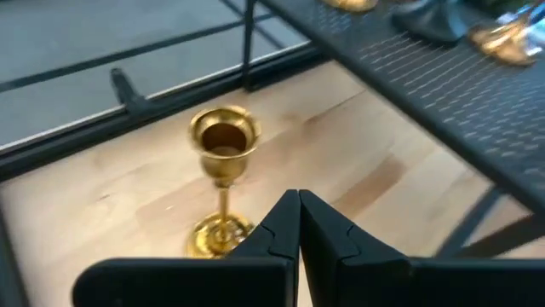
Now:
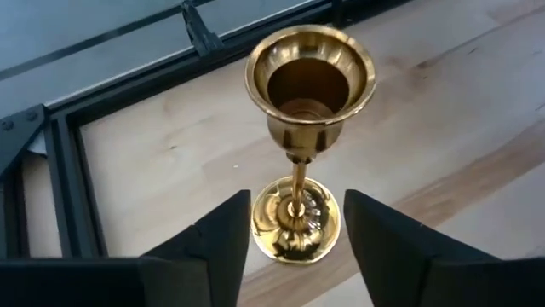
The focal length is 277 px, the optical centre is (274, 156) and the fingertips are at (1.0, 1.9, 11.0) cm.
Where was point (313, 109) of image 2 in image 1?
[229, 153]
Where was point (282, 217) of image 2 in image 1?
[212, 244]
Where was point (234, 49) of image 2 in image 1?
[163, 108]
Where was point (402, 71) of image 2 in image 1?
[297, 125]
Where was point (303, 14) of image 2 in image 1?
[220, 81]
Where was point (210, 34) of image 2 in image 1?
[140, 96]
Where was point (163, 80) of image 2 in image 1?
[98, 135]
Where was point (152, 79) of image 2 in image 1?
[87, 134]
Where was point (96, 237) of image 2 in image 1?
[22, 296]
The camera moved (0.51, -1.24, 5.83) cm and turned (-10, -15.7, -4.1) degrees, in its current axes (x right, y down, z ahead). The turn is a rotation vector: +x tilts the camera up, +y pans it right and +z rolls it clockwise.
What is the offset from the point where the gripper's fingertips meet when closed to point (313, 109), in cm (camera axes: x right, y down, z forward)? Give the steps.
In image 1: (229, 153)
Lens distortion: small
Without the rotation = (229, 153) rotated by (10, 15.7, 4.1) degrees = (308, 103)
Disparity in y = 103 - 109 = -6 px, too small to triangulate
Estimated depth ≈ 9.2 cm
Right of the camera = (x - centre x) · depth / focal length = (313 - 274) · 9.2 / 277 = 1.3 cm
Down from the camera = (y - centre y) · depth / focal length = (109 - 156) · 9.2 / 277 = -1.6 cm
Offset = (right, down, depth) - fingertips = (1.3, -1.6, 9.2) - (1.0, 1.9, 11.0) = (0.3, -3.5, -1.8) cm
Between the fingers? no
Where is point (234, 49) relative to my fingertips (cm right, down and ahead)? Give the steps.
In image 1: (163, 108)
Lens distortion: small, but the parallax is too slight for a reliable depth
Estimated depth ≈ 29.3 cm
Right of the camera = (x - centre x) · depth / focal length = (234 - 274) · 29.3 / 277 = -4.2 cm
Down from the camera = (y - centre y) · depth / focal length = (49 - 156) · 29.3 / 277 = -11.3 cm
Offset = (right, down, depth) - fingertips = (-4.2, -11.3, 29.3) - (1.0, 1.9, 11.0) = (-5.2, -13.2, 18.3) cm
Between the fingers? no
